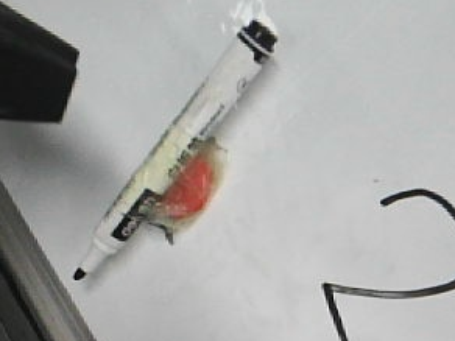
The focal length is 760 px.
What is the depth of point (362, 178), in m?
0.298
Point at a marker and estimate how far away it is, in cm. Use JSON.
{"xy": [253, 45], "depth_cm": 30.1}
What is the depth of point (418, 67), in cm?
28.9
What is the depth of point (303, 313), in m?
0.307
